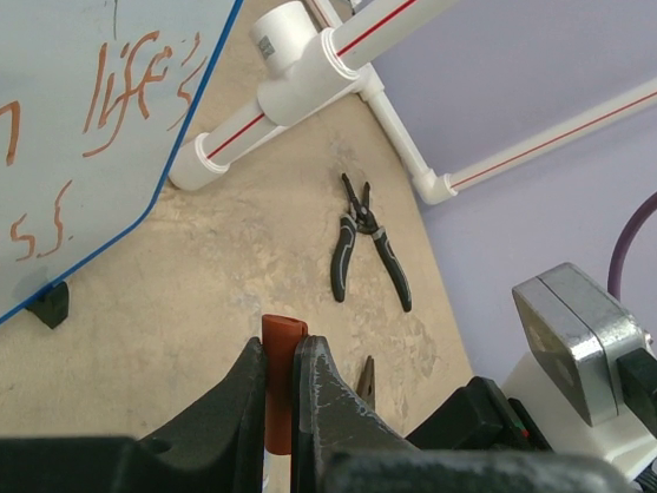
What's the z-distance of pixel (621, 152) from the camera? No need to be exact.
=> 0.60 m
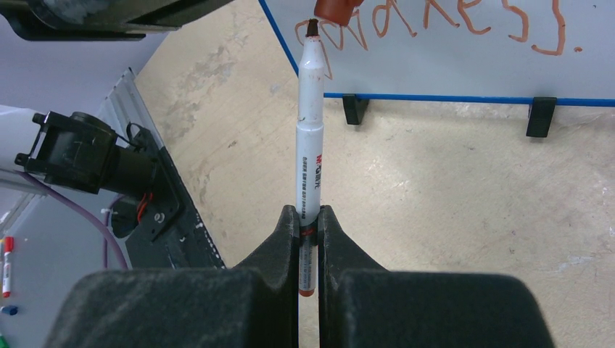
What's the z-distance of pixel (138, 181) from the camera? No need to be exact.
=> 0.43 m
